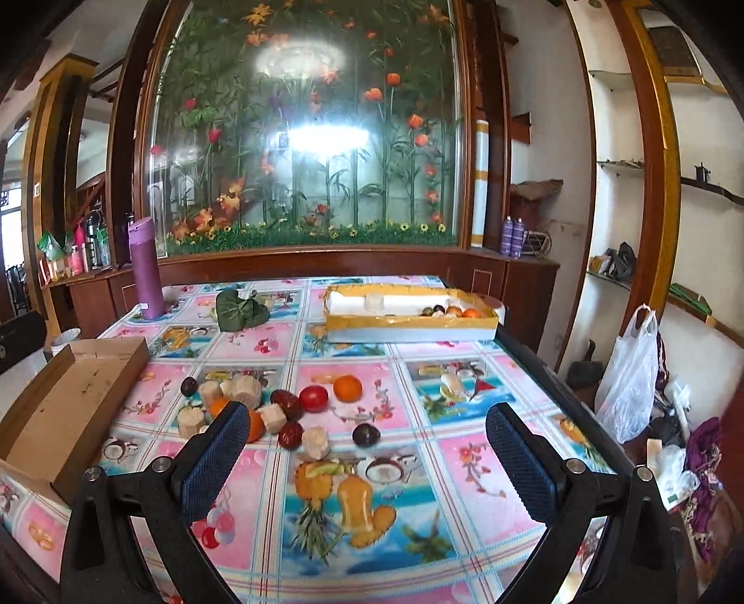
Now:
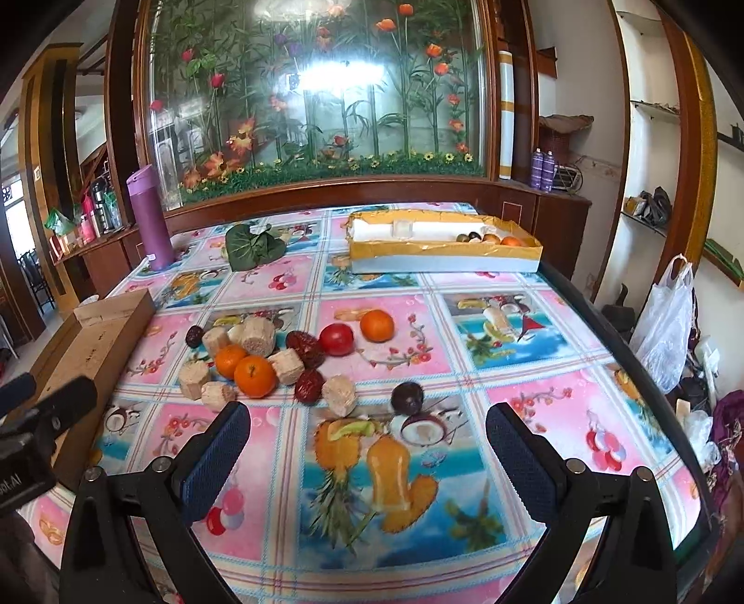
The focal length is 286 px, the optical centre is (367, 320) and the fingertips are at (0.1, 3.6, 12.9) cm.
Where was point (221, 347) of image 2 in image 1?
[214, 398]
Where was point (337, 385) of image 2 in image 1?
[314, 435]
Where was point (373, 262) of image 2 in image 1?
[346, 333]
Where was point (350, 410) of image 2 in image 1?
[324, 454]
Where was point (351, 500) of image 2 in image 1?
[325, 523]
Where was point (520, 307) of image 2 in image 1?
[474, 372]
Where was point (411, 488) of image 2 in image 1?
[373, 514]
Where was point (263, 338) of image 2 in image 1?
[252, 393]
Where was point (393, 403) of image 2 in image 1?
[359, 449]
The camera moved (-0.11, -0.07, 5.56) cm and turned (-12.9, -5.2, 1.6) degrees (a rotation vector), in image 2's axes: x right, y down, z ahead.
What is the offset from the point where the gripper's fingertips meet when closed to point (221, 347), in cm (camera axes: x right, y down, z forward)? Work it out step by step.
Match in image 1: (214, 398)
Lens distortion: too large to triangulate
Depth ≈ 24.6 cm
Right of the camera ≈ -14.0 cm
Down from the camera ≈ 2.6 cm
Offset = (right, down, depth) - fingertips = (-14.0, 2.6, 24.6) - (0.1, 3.6, 12.9) = (-14.1, -1.0, 11.7) cm
Between the fingers? no
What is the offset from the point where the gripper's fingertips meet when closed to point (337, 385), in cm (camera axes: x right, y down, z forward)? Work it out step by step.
Match in image 1: (314, 435)
Lens distortion: too large to triangulate
Depth ≈ 20.4 cm
Right of the camera ≈ -2.2 cm
Down from the camera ≈ 4.8 cm
Offset = (right, down, depth) - fingertips = (-2.2, 4.8, 20.4) - (0.1, 3.6, 12.9) = (-2.3, 1.2, 7.5) cm
Between the fingers? no
